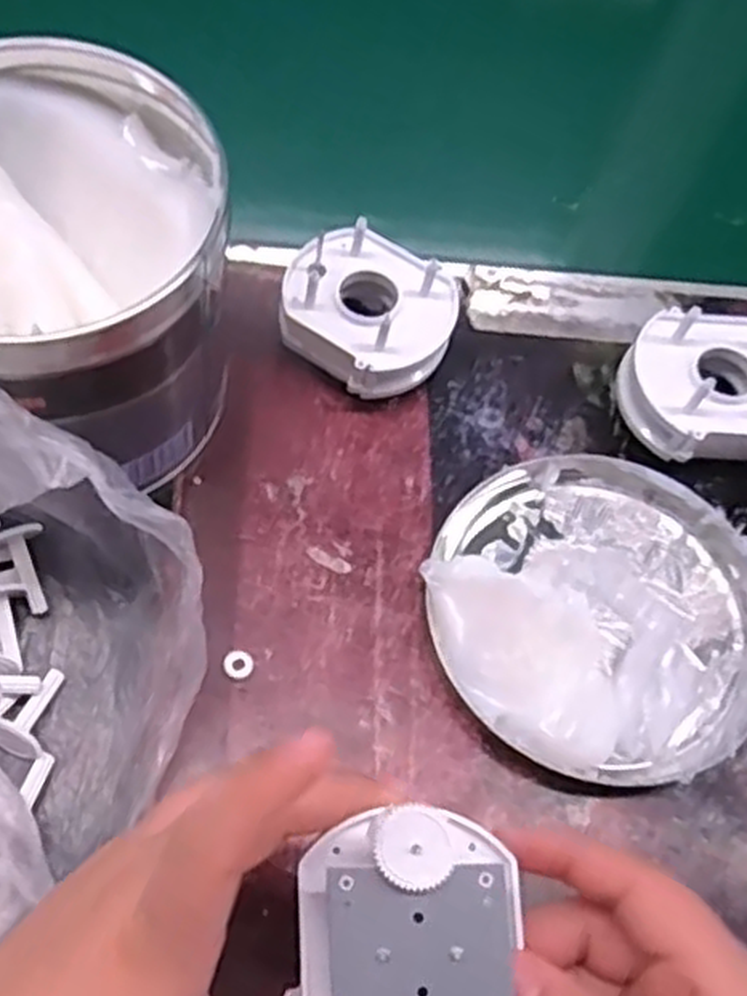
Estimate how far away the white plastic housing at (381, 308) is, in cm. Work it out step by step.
Edge pixels: (289, 264), (444, 357)
Actual size ≈ 7.5 cm
Size in the image = √((444 − 289)² + (357 − 264)²) = 181 px
Focal length ≈ 900 px
Distance = focal length × actual size ÷ size in the image = 900 × 7.5 ÷ 181 = 37.3 cm
